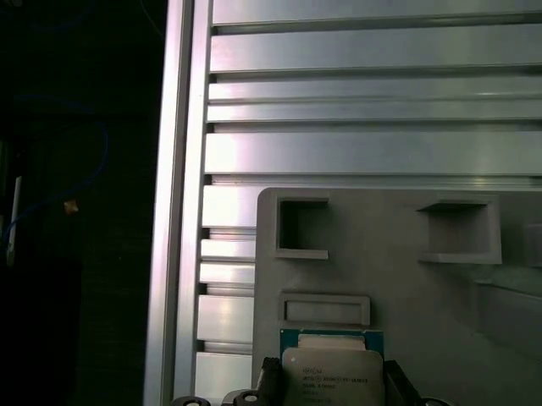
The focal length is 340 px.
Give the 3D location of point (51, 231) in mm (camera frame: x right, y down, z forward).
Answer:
(-791, 84, 1194)

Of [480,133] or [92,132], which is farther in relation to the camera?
[92,132]

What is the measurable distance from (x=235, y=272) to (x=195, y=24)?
0.635ft

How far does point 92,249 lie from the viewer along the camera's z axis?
1182mm

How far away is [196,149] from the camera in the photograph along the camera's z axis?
241 mm

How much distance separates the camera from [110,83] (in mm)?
1233

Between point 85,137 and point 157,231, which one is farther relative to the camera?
point 85,137

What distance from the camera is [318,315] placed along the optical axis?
0.741 ft

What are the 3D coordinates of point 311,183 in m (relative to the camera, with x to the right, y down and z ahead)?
(0.028, -0.018, 0.237)

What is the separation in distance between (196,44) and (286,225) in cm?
15.6

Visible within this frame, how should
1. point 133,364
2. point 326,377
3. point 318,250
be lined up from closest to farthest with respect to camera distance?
point 326,377 < point 318,250 < point 133,364

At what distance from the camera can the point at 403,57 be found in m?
0.24

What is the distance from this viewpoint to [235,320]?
232 mm

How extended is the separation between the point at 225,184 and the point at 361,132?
0.10 meters

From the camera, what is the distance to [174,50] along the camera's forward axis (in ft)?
0.84

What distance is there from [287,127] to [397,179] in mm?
87

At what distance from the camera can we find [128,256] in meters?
1.17

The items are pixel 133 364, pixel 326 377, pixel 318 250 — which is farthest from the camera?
pixel 133 364

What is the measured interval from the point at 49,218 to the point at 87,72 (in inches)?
22.00

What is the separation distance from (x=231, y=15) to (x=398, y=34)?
12.6 cm

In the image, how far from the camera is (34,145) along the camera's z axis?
1.22 m

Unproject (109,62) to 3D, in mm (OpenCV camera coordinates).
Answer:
(-602, -544, 1237)

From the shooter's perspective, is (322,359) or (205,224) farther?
(205,224)
